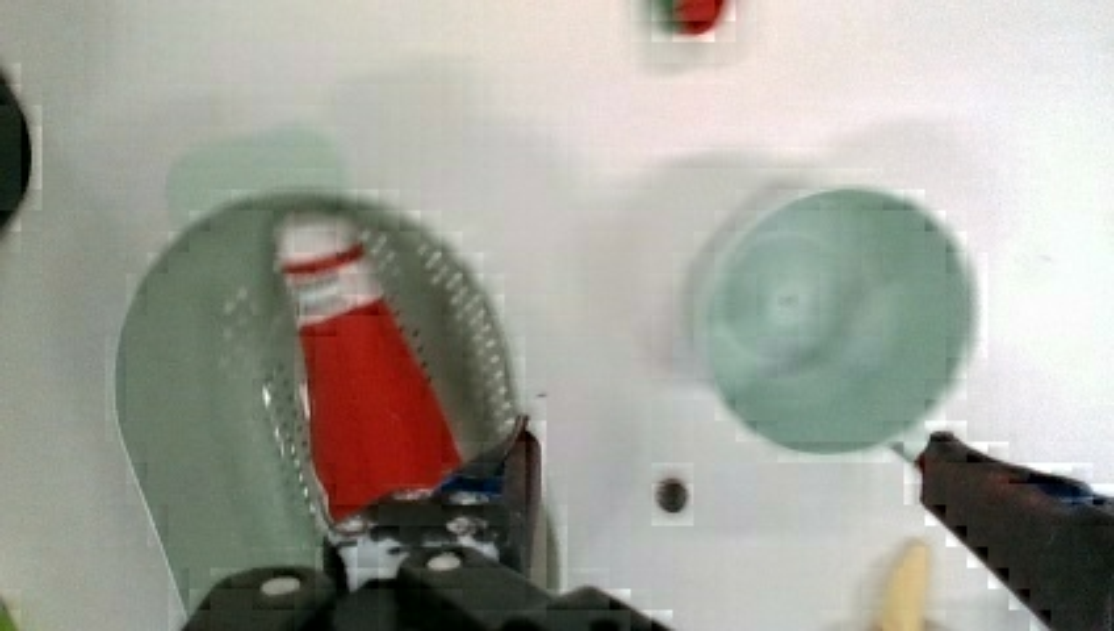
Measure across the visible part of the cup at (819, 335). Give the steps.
True size: about 14.0 cm
Opposite edges: (729, 405), (953, 234)
Apparent size = sqrt((953 - 729)^2 + (405 - 234)^2) = 282 px
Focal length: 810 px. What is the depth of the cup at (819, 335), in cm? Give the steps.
Distance = focal length * true size / apparent size = 810 * 14.0 / 282 = 40.2 cm
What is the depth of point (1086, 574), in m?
0.118
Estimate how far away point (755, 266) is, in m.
0.433
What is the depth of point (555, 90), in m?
0.448
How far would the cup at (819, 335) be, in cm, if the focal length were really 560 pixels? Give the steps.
Distance = focal length * true size / apparent size = 560 * 14.0 / 282 = 27.8 cm
